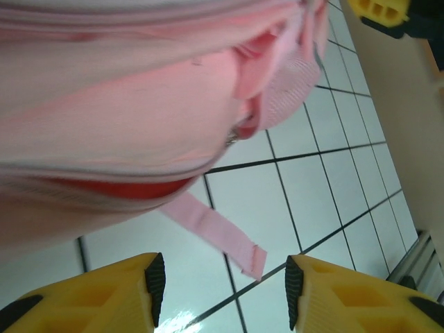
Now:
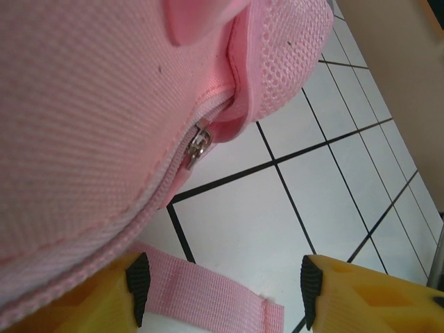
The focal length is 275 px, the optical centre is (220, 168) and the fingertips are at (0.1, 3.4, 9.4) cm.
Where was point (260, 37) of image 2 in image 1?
[269, 88]
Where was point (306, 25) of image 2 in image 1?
[299, 79]
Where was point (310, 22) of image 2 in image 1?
[302, 77]
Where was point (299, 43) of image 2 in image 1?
[293, 89]
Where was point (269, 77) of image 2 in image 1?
[272, 107]
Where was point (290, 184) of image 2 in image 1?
[285, 179]
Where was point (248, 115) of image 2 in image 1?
[258, 126]
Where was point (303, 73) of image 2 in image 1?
[294, 106]
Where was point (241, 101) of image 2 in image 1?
[255, 118]
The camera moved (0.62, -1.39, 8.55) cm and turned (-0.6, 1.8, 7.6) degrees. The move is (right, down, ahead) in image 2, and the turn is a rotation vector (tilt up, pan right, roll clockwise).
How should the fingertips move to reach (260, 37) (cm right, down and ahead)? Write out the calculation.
In image 1: (269, 88)
Lens distortion: small
Without the rotation = (269, 88) rotated by (0.6, -1.8, -7.6) degrees = (249, 80)
Shift in y = 80 - 37 = 43 px
Pixels from centre = 80 - 168 = -88 px
Depth = (focal length * move down - pixels from centre * move ahead) / shift = (275 * (-1.39) - (-88) * 8.55) / 43 = (-382.25 - (-752.4)) / 43 = 370.15 / 43 = 8.6 cm
Right of the camera = (x - centre x) * depth / focal length = (260 - 220) * 8.6 / 275 = 1.3 cm
Down from the camera = (y - centre y) * depth / focal length = (37 - 168) * 8.6 / 275 = -4.1 cm
From the fingertips = (right, down, depth) - fingertips = (1.3, -4.1, 8.6) - (0.1, 3.4, 9.4) = (1.2, -7.5, -0.8) cm
Is that point where the fingertips would close? no
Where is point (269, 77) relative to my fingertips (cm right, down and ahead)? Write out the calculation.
In image 1: (272, 107)
Lens distortion: small, but the point shifts too little to triangulate reliably
Estimated depth ≈ 9.4 cm
Right of the camera = (x - centre x) * depth / focal length = (269 - 220) * 9.4 / 275 = 1.7 cm
Down from the camera = (y - centre y) * depth / focal length = (77 - 168) * 9.4 / 275 = -3.1 cm
From the fingertips = (right, down, depth) - fingertips = (1.7, -3.1, 9.4) - (0.1, 3.4, 9.4) = (1.6, -6.5, 0.0) cm
Is that point where the fingertips would close? no
